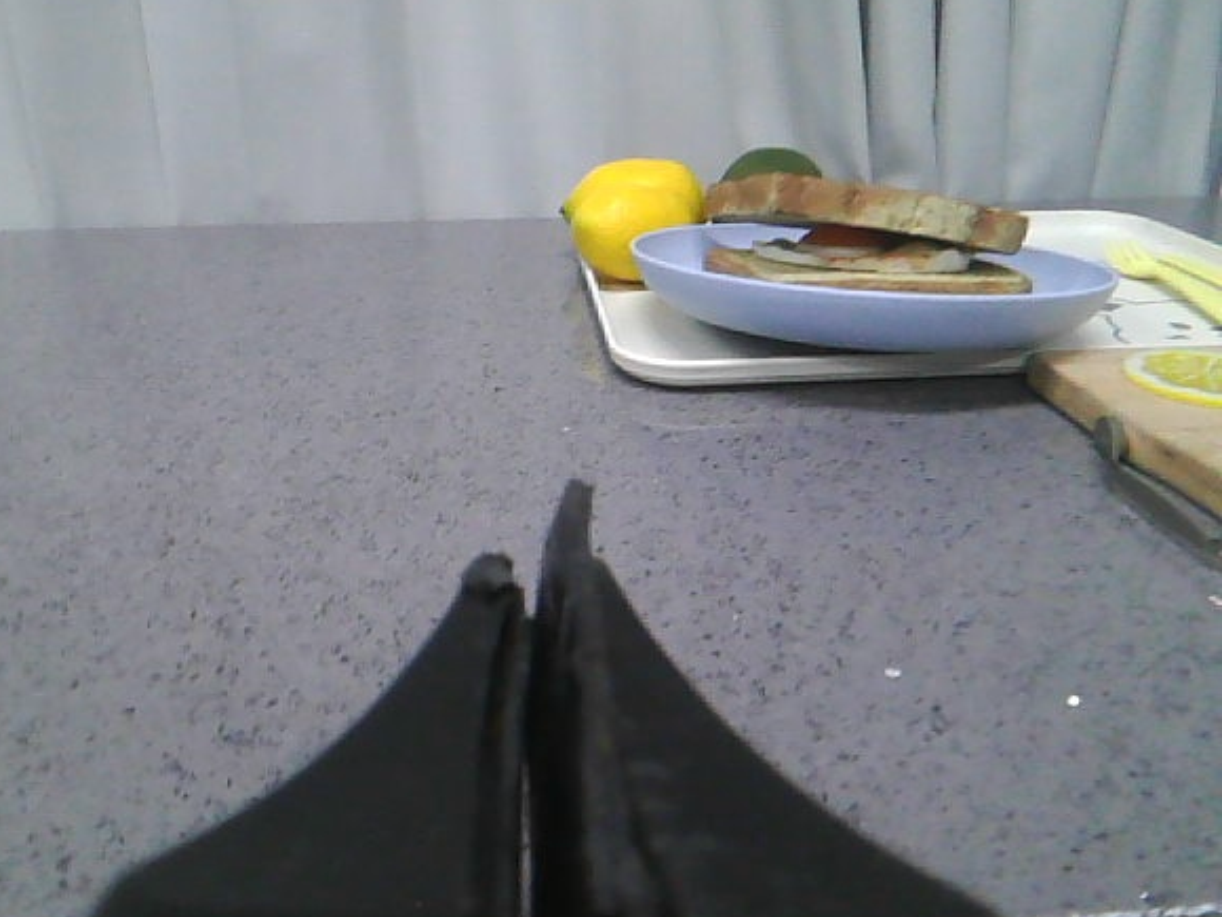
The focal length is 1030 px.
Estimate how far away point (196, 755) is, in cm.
25.1
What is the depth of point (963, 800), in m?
0.23
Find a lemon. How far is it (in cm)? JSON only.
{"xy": [631, 211], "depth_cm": 57.7}
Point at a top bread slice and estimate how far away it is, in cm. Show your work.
Position in the image: (864, 207)
Opposite edges: (709, 191), (1024, 229)
Size in the image = √((1024 - 709)² + (229 - 191)²) = 317 px
Actual size ≈ 15.4 cm
Depth = focal length · actual size / size in the image = 1030 · 15.4 / 317 = 50.0 cm
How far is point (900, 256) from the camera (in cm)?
48.8
